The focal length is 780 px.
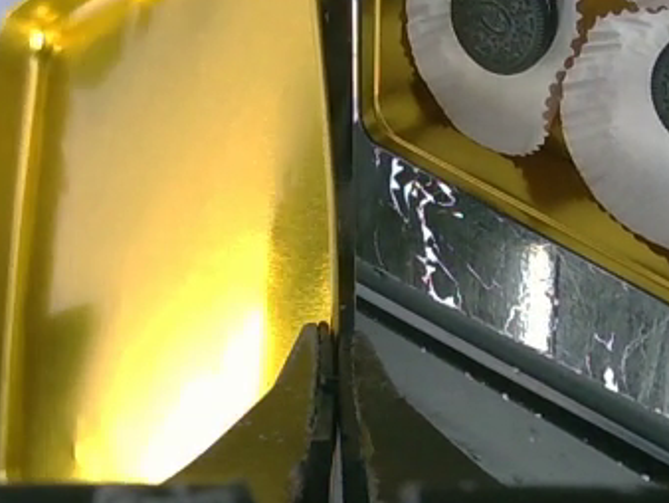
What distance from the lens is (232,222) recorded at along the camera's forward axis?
0.626 feet

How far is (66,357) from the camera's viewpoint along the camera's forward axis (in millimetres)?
244

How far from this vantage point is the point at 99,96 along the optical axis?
242mm

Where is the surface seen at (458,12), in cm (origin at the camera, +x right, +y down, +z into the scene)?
(5.0, -9.6, 30.8)

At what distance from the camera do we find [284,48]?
180 millimetres

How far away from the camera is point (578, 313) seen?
362mm

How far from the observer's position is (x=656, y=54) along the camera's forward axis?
25.5 cm

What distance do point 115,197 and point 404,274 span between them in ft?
0.82

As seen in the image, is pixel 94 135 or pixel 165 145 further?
pixel 94 135

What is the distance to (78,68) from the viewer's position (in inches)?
9.96

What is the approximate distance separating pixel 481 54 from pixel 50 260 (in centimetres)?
18.2

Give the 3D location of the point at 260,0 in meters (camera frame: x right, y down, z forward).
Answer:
(-0.018, -0.061, 0.187)

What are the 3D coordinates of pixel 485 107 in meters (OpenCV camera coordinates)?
(0.063, -0.059, 0.319)

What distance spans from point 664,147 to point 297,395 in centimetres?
21.3

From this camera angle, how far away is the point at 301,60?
0.575 ft

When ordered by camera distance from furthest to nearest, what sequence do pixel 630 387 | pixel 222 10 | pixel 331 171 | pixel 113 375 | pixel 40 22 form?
1. pixel 630 387
2. pixel 40 22
3. pixel 113 375
4. pixel 222 10
5. pixel 331 171

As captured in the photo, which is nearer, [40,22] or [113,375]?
[113,375]

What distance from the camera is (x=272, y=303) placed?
0.18m

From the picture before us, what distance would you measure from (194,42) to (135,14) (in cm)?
3.4

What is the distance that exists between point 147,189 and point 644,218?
0.17m

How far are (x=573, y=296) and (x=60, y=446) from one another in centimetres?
23.2

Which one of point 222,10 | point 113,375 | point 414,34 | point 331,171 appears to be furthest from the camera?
point 414,34

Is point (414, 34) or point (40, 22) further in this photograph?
point (414, 34)
